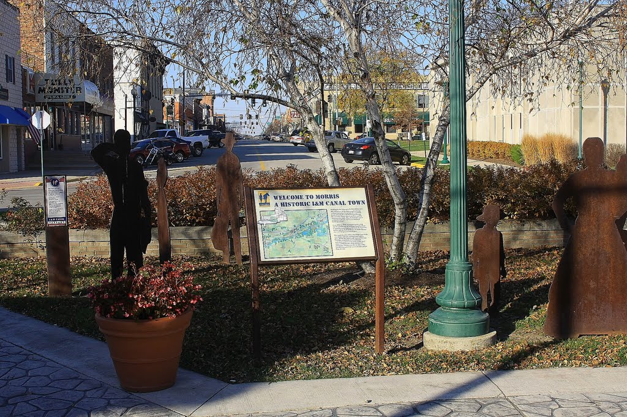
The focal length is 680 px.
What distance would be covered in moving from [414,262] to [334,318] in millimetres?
2039

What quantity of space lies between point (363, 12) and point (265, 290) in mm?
3655

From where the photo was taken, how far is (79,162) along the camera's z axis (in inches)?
1499

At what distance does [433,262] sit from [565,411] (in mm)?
5293

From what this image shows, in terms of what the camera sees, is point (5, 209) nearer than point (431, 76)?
No

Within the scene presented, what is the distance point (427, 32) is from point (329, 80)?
129 cm

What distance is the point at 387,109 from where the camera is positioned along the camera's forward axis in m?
11.5

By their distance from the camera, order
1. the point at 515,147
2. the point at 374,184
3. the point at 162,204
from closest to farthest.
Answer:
the point at 162,204 < the point at 374,184 < the point at 515,147

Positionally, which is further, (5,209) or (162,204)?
(5,209)

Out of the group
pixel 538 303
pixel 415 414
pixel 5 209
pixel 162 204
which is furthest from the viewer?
pixel 5 209

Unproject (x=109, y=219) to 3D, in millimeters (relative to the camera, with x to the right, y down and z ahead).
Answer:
(-3137, 165, 10523)

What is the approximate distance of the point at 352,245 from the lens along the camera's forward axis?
5.98 m

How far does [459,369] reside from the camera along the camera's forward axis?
5684 millimetres

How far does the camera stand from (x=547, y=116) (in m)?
35.3

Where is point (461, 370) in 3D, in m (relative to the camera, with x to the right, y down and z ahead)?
(1.23, 1.34, 5.66)

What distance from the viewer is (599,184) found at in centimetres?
629

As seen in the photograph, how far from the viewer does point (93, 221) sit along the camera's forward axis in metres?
10.6

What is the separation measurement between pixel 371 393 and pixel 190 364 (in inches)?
65.5

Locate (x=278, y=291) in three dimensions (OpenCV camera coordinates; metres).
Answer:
(-0.42, 1.03, 8.38)

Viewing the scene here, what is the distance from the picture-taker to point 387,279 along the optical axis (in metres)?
8.62

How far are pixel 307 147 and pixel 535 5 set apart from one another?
4180 centimetres

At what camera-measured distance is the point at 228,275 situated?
9.23m

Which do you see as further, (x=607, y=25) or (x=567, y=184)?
(x=607, y=25)
